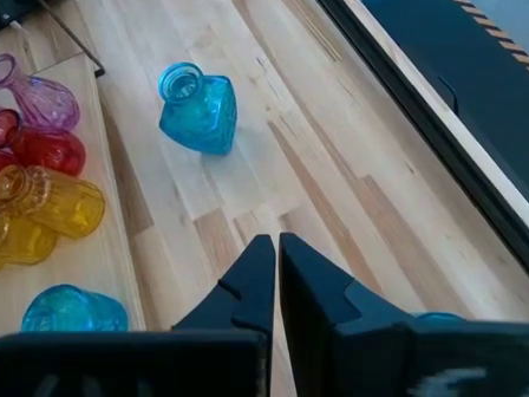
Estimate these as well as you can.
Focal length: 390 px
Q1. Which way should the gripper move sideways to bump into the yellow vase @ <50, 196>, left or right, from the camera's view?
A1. left

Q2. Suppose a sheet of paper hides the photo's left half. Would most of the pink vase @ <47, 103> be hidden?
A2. yes

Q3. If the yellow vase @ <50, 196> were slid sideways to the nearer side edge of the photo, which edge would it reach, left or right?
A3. left

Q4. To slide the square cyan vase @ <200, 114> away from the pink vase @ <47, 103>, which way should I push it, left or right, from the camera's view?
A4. right

